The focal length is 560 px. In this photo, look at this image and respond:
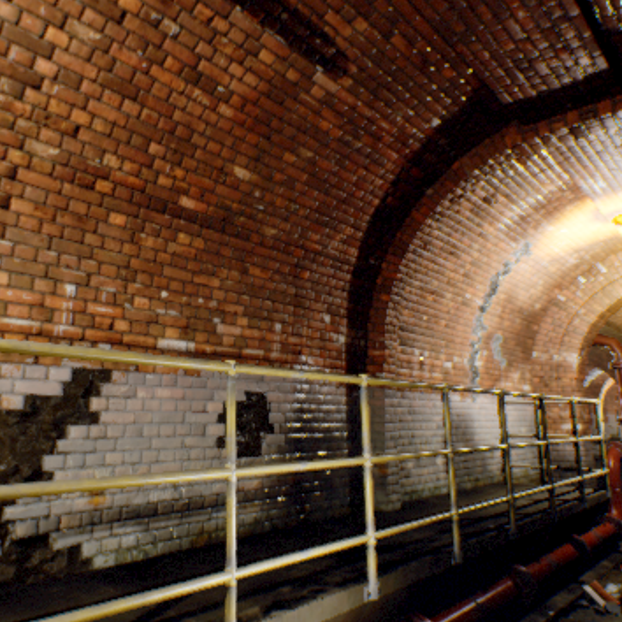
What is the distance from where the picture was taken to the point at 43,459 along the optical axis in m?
3.27

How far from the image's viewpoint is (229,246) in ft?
15.5

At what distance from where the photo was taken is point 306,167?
5036 mm

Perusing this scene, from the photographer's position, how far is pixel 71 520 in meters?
3.40

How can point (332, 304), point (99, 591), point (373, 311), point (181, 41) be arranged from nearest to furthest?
point (99, 591), point (181, 41), point (332, 304), point (373, 311)

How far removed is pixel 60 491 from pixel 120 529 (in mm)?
1989

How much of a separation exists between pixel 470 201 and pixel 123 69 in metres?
4.74

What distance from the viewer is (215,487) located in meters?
4.46

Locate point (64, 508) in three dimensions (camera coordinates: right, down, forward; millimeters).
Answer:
(-1575, 1256, 3366)

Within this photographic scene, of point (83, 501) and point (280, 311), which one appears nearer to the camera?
point (83, 501)

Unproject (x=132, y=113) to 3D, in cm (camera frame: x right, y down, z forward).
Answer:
(-122, -134, 363)

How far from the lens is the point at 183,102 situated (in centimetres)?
386

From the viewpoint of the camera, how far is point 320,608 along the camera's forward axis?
314 centimetres

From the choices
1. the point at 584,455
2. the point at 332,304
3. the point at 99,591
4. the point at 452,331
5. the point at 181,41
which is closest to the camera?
the point at 99,591

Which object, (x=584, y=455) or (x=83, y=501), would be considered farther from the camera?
(x=584, y=455)

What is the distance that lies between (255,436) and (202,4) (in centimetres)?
334

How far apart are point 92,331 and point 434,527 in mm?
3584

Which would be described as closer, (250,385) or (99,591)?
(99,591)

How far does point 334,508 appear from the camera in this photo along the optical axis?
5767mm

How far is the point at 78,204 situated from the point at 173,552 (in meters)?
2.58

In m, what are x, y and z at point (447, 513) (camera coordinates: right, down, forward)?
(0.97, 1.53, 4.49)

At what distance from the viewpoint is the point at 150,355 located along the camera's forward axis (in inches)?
92.4

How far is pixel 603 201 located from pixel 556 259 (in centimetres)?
193
